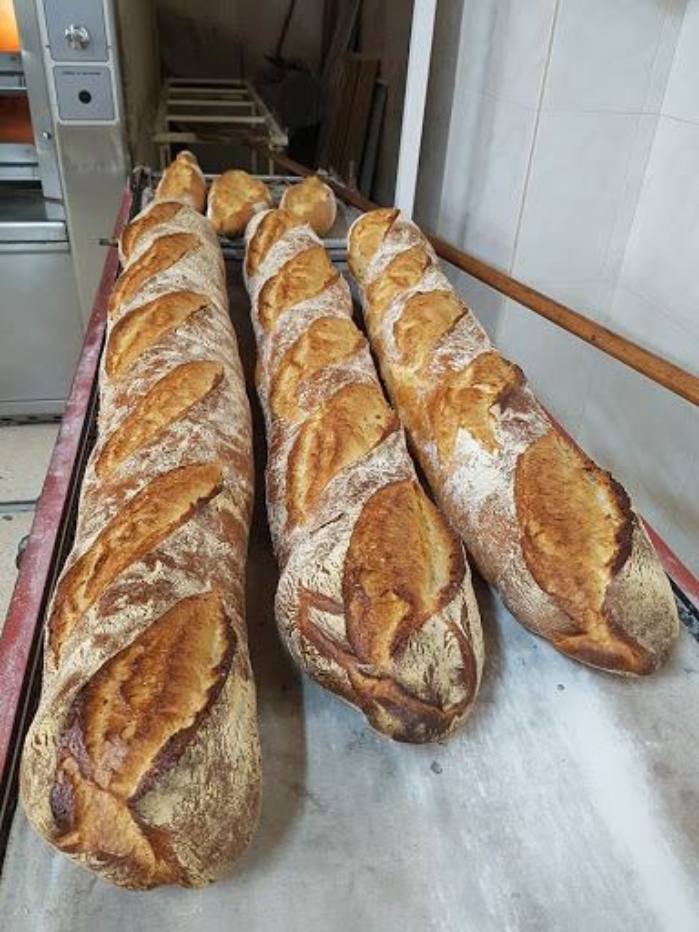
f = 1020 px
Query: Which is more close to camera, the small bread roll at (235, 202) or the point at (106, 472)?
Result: the point at (106, 472)
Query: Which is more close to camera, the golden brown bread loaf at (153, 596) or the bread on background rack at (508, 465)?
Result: the golden brown bread loaf
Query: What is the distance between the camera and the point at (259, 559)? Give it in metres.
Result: 0.917 m
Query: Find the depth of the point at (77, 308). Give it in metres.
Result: 1.766 m
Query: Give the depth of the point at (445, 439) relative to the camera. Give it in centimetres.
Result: 95.2 cm
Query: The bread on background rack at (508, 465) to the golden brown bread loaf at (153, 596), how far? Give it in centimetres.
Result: 33.0 cm
